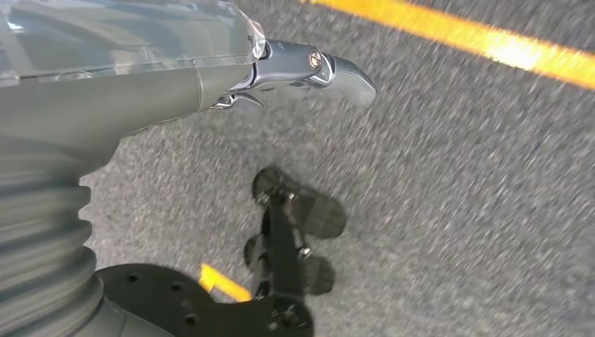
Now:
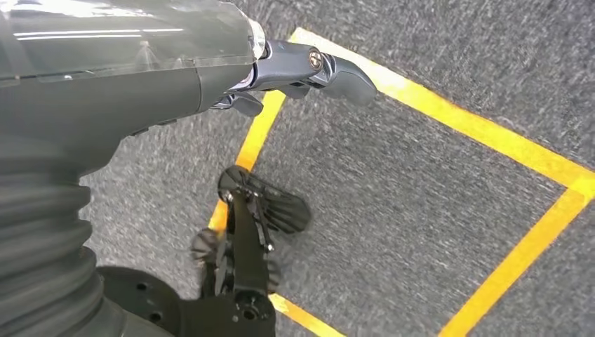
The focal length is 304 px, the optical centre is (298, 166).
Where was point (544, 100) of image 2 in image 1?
out of view
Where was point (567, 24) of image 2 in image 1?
out of view
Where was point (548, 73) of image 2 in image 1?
out of view
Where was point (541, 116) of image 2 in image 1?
out of view
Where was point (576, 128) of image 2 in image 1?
out of view
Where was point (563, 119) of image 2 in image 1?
out of view
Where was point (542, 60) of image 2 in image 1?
out of view
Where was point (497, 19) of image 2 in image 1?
out of view
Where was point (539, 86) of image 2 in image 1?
out of view
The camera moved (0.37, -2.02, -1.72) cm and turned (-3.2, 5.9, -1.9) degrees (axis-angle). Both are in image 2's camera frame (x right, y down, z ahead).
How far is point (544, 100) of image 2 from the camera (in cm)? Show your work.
Same point in image 1: out of view, so can't triangulate
Depth by eye: about 30.3 cm
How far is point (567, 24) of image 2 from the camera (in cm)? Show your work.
Same point in image 1: out of view, so can't triangulate
Depth by eye: about 29.1 cm
